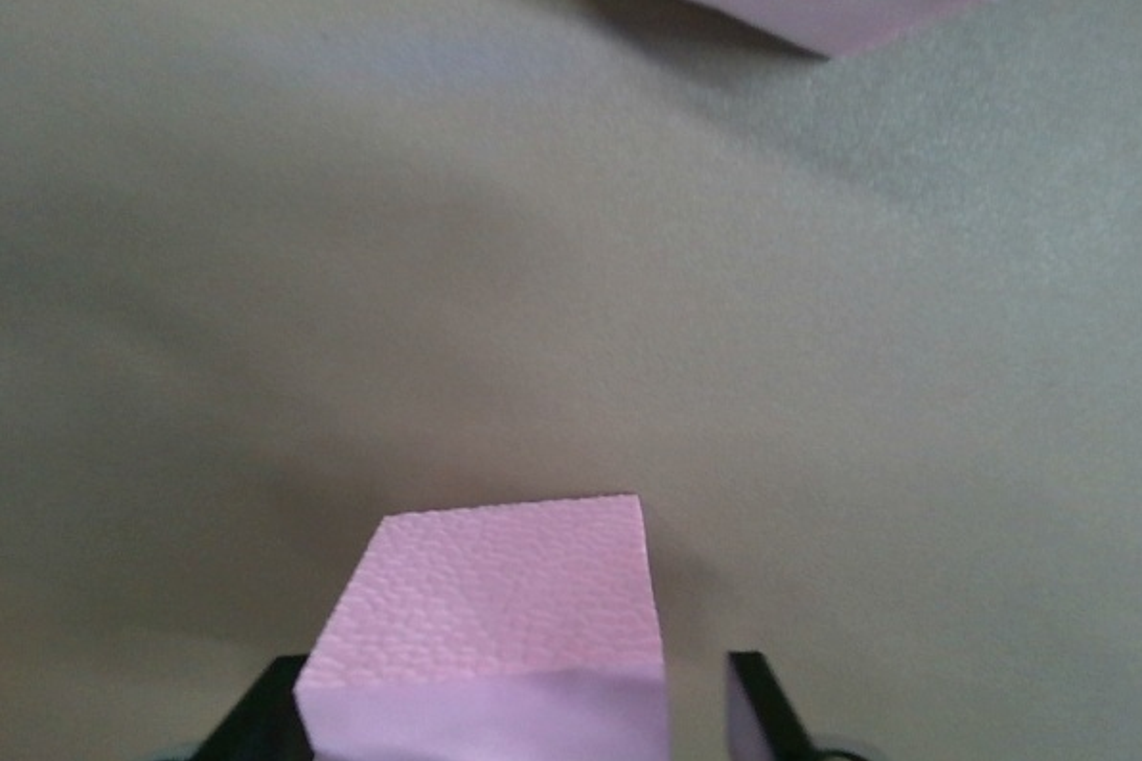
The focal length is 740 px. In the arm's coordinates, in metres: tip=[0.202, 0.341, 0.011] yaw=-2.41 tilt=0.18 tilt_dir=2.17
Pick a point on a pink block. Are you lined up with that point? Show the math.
Pink block: at (493, 685)
Where the gripper would land: (523, 667)
Gap right in the picture ≈ -0.001 m
Gap up in the picture ≈ 0.029 m (measured parallel to the ground, though from here the point appears below the landing spot)
Picture right, in the arm's axes = (cos(yaw), sin(yaw)) = (cos(-2.41), sin(-2.41)) = (-0.744, -0.668)
Picture up, in the arm's axes = (-sin(yaw), cos(yaw)) = (0.668, -0.744)
Move = gap right · picture right + gap up · picture up = -0.001 · (-0.744, -0.668) + 0.029 · (0.668, -0.744) = (0.020, -0.021) m
Target = tip + move = (0.202, 0.341) + (0.020, -0.021) = (0.222, 0.320) m
Length of the move = √(0.020² + (-0.021)²) = 0.029 m
Lined up (within 0.02 m)? 0.029 ≥ 0.02, so no
